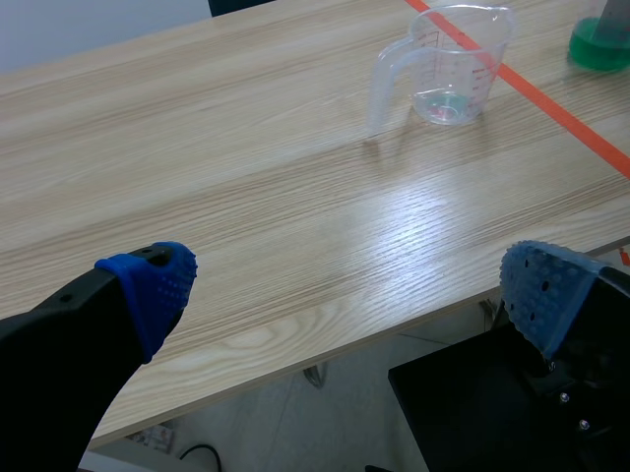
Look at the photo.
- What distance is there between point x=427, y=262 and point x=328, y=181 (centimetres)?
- 12.6 centimetres
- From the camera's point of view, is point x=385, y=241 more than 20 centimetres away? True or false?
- True.
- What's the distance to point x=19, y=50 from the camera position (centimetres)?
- Approximately 61.0 centimetres.
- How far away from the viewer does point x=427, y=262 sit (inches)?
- Around 12.1 inches.
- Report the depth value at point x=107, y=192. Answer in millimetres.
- Estimated at 398 millimetres.
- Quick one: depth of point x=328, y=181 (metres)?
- Roughly 0.373 metres from the viewpoint.
